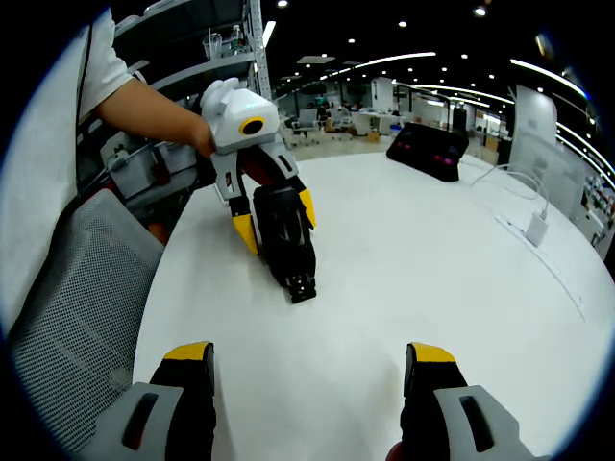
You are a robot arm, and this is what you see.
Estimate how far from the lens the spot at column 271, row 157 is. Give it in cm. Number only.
22.9
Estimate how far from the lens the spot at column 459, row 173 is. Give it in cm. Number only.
45.3
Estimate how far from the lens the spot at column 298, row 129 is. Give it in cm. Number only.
434.4
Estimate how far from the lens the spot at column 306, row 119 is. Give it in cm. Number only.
440.5
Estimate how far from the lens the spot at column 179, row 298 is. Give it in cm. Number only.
20.7
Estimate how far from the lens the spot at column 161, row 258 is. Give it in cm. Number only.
27.3
